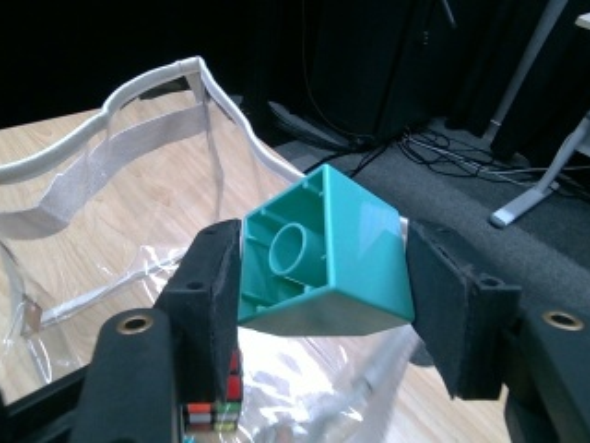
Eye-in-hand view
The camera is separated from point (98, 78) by 122.0 cm.
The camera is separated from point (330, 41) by 148.9 cm.
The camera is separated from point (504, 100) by 195.7 cm.
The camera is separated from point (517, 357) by 6.5 cm.
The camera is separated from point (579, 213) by 169.9 cm.
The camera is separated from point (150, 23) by 124.7 cm.
